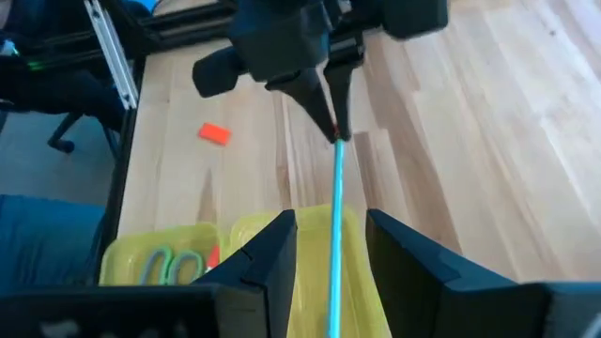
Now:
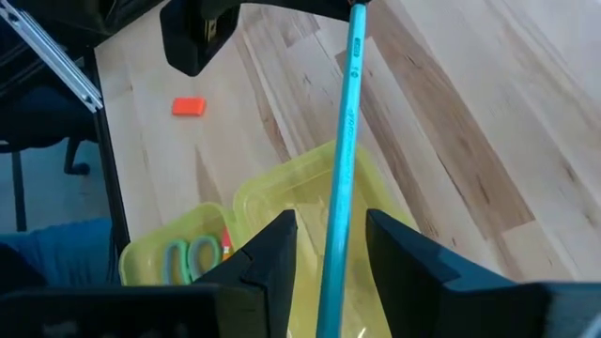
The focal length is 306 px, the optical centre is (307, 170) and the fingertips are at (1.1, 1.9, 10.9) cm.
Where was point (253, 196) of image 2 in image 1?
[249, 228]
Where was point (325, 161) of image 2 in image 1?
[321, 219]
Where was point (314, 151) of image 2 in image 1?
[313, 208]
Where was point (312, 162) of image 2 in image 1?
[309, 217]
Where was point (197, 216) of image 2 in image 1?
[191, 231]
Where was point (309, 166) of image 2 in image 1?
[306, 219]
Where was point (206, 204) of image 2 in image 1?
[204, 223]
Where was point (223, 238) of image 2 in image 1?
[209, 258]
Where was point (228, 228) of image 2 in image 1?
[220, 249]
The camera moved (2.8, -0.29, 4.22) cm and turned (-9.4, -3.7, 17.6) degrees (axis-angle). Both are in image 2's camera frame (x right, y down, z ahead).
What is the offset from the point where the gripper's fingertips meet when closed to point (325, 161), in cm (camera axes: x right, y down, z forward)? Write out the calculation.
Match in image 1: (321, 219)
Lens distortion: small
With the camera's turn undone = (321, 219) rotated by (9.4, 3.7, -17.6) degrees = (347, 160)
Disparity in x = 347 - 325 = 22 px
Pixels from centre = 347 - 307 = 40 px
Depth = (focal length * move right - pixels from centre * move ahead) / disparity = (306 * 2.8 - 40 * 4.22) / 22 = (856.8 - 168.8) / 22 = 688 / 22 = 31.3 cm
Right of the camera = (x - centre x) * depth / focal length = (325 - 307) * 31.3 / 306 = 1.8 cm
Down from the camera = (y - centre y) * depth / focal length = (161 - 170) * 31.3 / 306 = -0.9 cm
From the fingertips = (right, down, depth) - fingertips = (1.8, -0.9, 31.3) - (1.1, 1.9, 10.9) = (0.7, -2.8, 20.4) cm
Is that point where the fingertips would close? no
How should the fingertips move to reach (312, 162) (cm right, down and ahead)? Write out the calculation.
Match in image 1: (309, 217)
Lens distortion: small
With the camera's turn undone = (309, 217) rotated by (9.4, 3.7, -17.6) degrees = (335, 161)
Disparity in x = 335 - 312 = 23 px
Pixels from centre = 335 - 307 = 28 px
Depth = (focal length * move right - pixels from centre * move ahead) / disparity = (306 * 2.8 - 28 * 4.22) / 23 = (856.8 - 118.16) / 23 = 738.64 / 23 = 32.1 cm
Right of the camera = (x - centre x) * depth / focal length = (312 - 307) * 32.1 / 306 = 0.5 cm
Down from the camera = (y - centre y) * depth / focal length = (162 - 170) * 32.1 / 306 = -0.8 cm
From the fingertips = (right, down, depth) - fingertips = (0.5, -0.8, 32.1) - (1.1, 1.9, 10.9) = (-0.6, -2.7, 21.2) cm
Is that point where the fingertips would close? no
